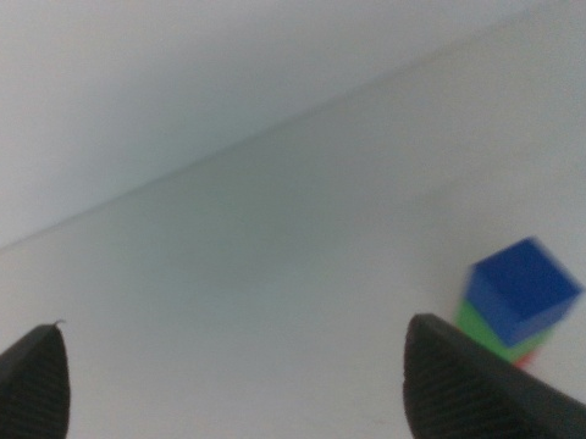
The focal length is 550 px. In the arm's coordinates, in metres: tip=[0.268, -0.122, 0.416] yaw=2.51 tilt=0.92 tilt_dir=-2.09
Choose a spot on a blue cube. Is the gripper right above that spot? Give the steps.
Blue cube: pixel (521, 290)
Going straight down, the gripper lands: below the image
Error right in the image ≈ 0.157 m
Error up in the image ≈ 0.110 m
Image right, in the arm's axes = (cos(yaw), sin(yaw)) = (cos(2.51), sin(2.51)) = (-0.807, 0.590)
Image up, in the arm's axes = (-sin(yaw), cos(yaw)) = (-0.590, -0.807)
Move = error right · image right + error up · image up = 0.157 · (-0.807, 0.590) + 0.110 · (-0.590, -0.807) = (-0.192, 0.004) m
New position = tip + move = (0.268, -0.122) + (-0.192, 0.004) = (0.076, -0.118) m
Distance to move = √((-0.192)² + 0.004²) = 0.192 m
Lined up (within 0.02 m)? 0.192 ≥ 0.02, so no
